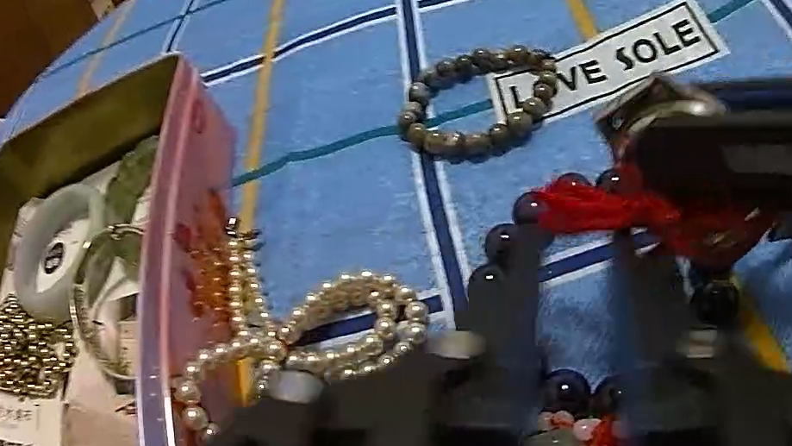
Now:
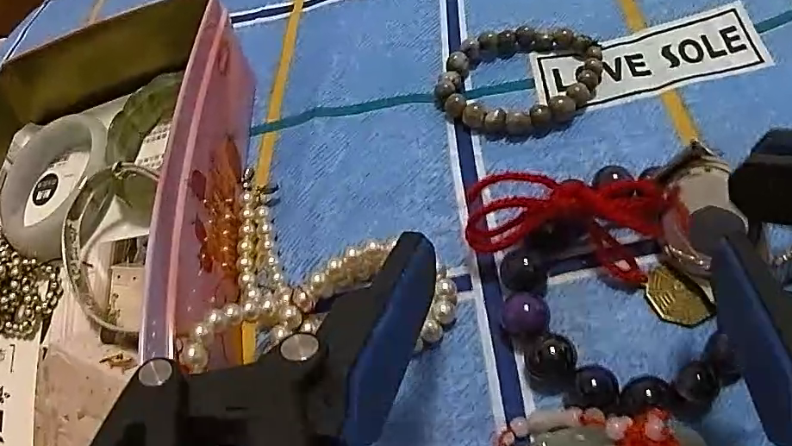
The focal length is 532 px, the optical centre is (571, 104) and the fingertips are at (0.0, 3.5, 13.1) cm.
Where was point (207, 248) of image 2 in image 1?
[199, 295]
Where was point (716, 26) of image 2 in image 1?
[668, 22]
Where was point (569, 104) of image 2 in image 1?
[526, 120]
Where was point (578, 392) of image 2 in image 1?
[551, 397]
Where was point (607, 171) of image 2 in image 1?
[565, 179]
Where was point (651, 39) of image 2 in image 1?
[604, 44]
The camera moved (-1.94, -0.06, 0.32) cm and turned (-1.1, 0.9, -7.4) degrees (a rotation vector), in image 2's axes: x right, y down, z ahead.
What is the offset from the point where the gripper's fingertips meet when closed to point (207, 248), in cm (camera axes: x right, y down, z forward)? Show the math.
In image 1: (199, 295)
Lens distortion: too large to triangulate
Depth by eye ~ 12.5 cm
Right of the camera ~ -10.7 cm
Down from the camera ~ 4.2 cm
From the fingertips = (right, down, depth) - fingertips = (-10.7, 4.2, 12.5) - (0.0, 3.5, 13.1) = (-10.7, 0.7, -0.6) cm
Would the fingertips close on that exact spot? no
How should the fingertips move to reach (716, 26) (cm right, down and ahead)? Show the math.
In image 1: (668, 22)
Lens distortion: small
Without the rotation = (668, 22) rotated by (1.1, -0.9, 7.4) degrees = (670, 24)
Disparity in x = 670 - 716 = -46 px
Pixels from centre = 670 - 571 = 99 px
Depth = (focal length * move right - pixels from centre * move ahead) / disparity = (532 * (-1.94) - 99 * 0.32) / (-46) = (-1032.08 - 31.68) / (-46) = -1063.76 / (-46) = 23.1 cm
Right of the camera ~ 6.5 cm
Down from the camera ~ -3.5 cm
From the fingertips = (right, down, depth) - fingertips = (6.5, -3.5, 23.1) - (0.0, 3.5, 13.1) = (6.5, -7.0, 10.0) cm
Would the fingertips close on that exact spot? no
